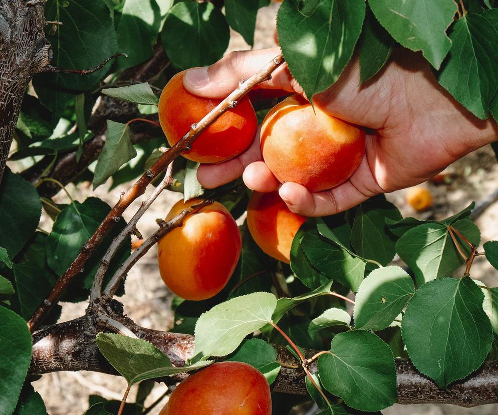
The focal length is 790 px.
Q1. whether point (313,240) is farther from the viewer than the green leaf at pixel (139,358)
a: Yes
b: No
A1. a

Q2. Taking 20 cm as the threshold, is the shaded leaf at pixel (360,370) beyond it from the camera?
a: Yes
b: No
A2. a

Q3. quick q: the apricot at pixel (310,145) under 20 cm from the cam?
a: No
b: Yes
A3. a

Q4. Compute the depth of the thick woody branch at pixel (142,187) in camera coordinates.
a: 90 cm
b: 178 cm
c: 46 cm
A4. c

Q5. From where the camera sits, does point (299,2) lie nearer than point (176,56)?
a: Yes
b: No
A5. a

